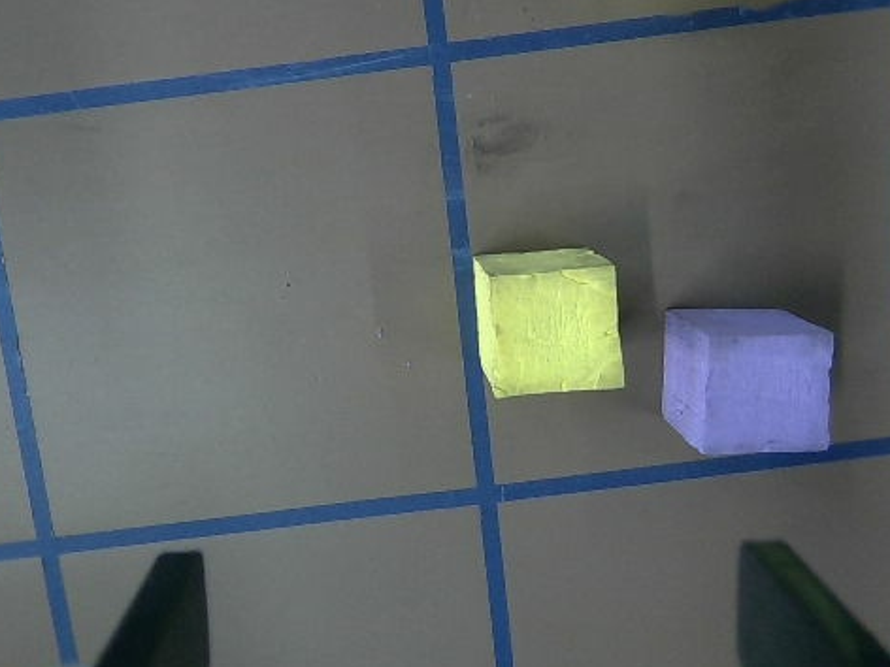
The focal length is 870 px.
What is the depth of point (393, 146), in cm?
44.7
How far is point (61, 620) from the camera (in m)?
0.488
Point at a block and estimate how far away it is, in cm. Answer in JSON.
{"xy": [745, 372], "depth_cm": 40.4}
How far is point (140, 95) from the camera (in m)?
0.442
